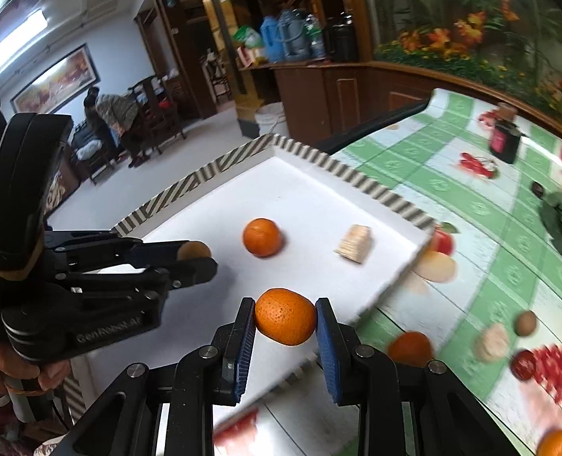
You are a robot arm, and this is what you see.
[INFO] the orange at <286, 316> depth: 10 centimeters
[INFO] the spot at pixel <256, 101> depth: 183 centimeters
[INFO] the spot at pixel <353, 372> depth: 7 centimeters
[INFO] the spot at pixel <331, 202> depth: 24 centimeters
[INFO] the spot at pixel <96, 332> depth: 7 centimeters
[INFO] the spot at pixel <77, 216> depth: 219 centimeters
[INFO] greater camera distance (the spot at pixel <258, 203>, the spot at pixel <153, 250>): The spot at pixel <258, 203>
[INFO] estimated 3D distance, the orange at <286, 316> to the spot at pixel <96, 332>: 8 centimeters
